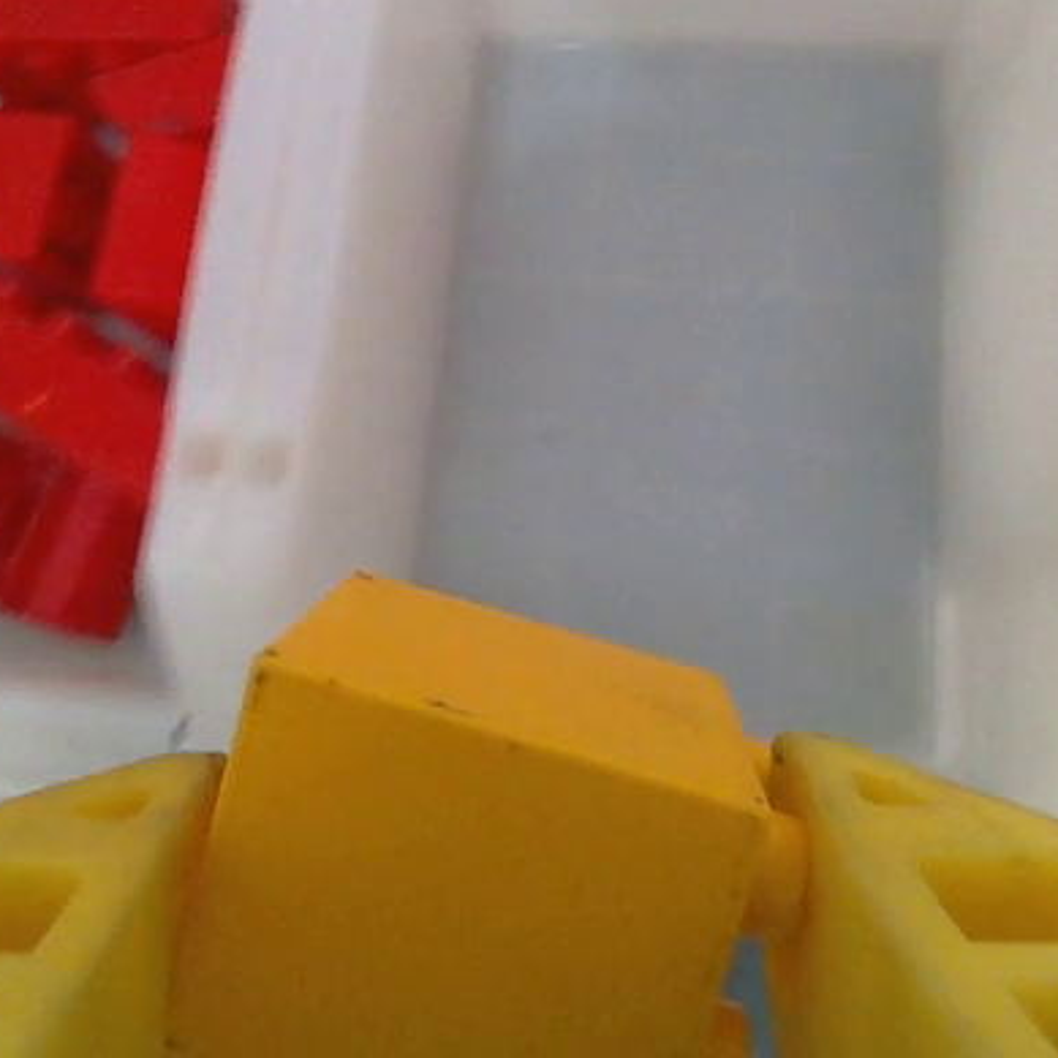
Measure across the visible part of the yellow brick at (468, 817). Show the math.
Physical size: about 4.1 cm
Edge pixels: (210, 817), (779, 817)
Size in the image = 779 - 210 = 569 px
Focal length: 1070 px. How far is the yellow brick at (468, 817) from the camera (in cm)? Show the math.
Distance = focal length * physical size / size in the image = 1070 * 4.1 / 569 = 7.7 cm
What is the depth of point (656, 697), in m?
0.093
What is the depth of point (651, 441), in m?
0.215
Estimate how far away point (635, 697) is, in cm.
9.1
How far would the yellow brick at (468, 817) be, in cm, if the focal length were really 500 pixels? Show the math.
Distance = focal length * physical size / size in the image = 500 * 4.1 / 569 = 3.6 cm
